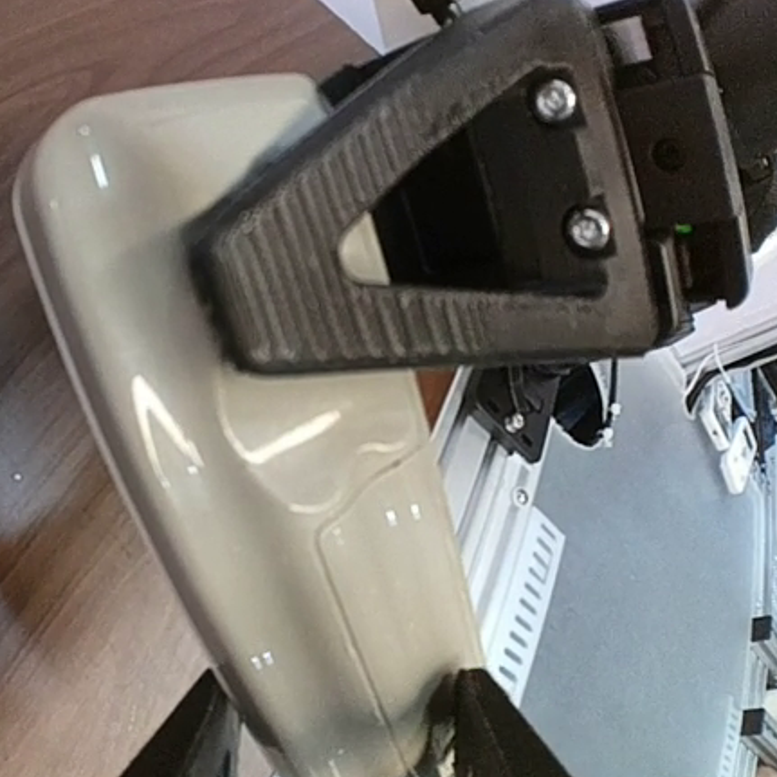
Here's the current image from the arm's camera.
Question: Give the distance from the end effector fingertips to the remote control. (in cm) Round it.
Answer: Distance is 6 centimetres.

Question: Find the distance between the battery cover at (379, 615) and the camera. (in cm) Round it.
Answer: Roughly 8 centimetres.

